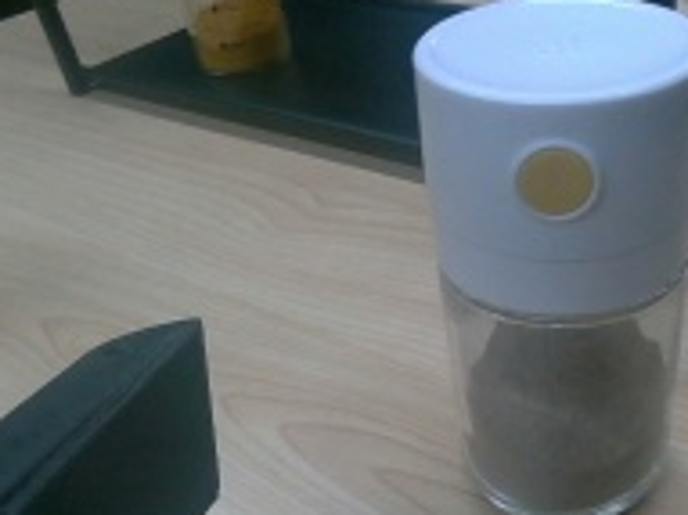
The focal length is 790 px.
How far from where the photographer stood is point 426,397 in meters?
0.28

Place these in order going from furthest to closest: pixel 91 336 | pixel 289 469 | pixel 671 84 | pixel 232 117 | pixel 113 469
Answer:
pixel 232 117 > pixel 91 336 > pixel 289 469 > pixel 671 84 > pixel 113 469

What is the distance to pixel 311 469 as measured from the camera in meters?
0.26

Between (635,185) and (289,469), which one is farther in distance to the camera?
(289,469)

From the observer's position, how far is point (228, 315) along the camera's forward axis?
13.56 inches

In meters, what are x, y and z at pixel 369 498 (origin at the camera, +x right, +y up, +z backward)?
(0.008, -0.077, -0.248)

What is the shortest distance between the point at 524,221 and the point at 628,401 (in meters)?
0.07

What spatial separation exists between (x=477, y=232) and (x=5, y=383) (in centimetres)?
23.2

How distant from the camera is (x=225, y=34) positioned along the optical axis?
1.755 ft

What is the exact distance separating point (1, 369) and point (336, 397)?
0.14 meters

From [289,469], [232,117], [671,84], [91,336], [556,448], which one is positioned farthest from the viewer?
[232,117]

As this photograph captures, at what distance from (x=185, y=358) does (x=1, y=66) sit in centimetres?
65.2

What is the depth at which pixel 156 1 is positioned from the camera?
79.2 centimetres

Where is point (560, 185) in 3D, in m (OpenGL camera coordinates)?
(0.043, 0.014, -0.152)

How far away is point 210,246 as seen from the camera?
39.4cm

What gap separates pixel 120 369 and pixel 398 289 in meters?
0.26

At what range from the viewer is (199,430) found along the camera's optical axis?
94mm

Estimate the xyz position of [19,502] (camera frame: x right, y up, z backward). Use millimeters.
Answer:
(-24, -19, -64)

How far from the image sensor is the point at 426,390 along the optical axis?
0.28 meters

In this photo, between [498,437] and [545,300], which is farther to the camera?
[498,437]

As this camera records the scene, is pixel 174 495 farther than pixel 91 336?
No

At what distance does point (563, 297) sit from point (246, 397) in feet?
0.53

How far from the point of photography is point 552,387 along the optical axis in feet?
0.61
